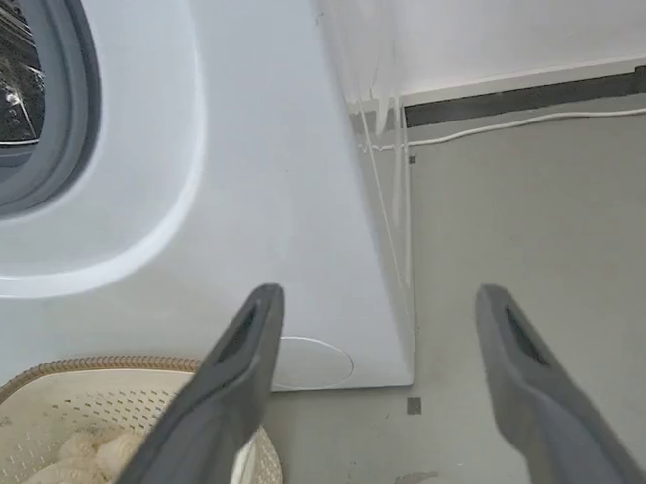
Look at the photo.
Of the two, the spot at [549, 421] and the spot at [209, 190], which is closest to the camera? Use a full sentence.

Depth-wise, of the spot at [549, 421] and the spot at [209, 190], the nearer is the spot at [549, 421].

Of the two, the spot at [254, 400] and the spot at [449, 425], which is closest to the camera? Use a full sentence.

Depth-wise, of the spot at [254, 400] and the spot at [449, 425], the nearer is the spot at [254, 400].

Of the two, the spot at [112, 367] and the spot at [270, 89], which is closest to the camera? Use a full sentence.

Depth-wise, of the spot at [112, 367] and the spot at [270, 89], the nearer is the spot at [270, 89].

